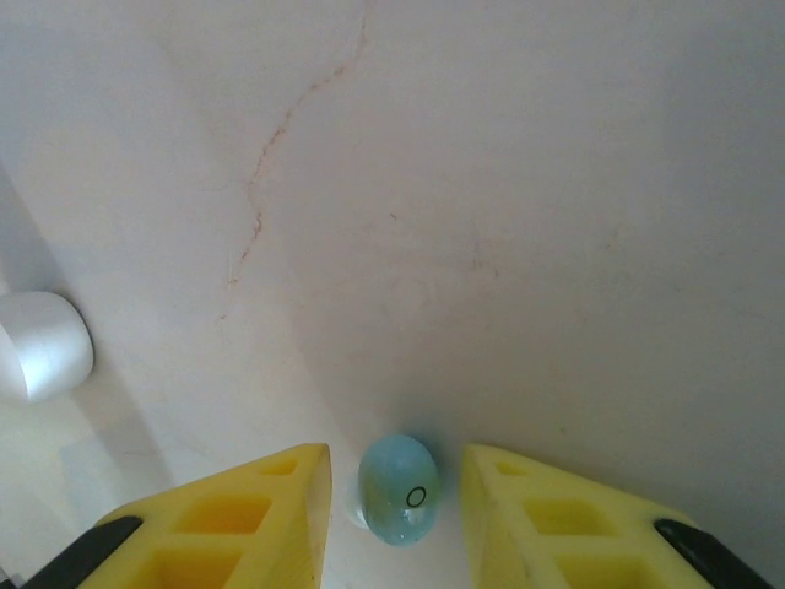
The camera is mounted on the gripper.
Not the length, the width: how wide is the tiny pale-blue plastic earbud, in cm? 1.5 centimeters
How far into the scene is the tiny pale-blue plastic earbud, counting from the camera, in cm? 8.8 centimeters
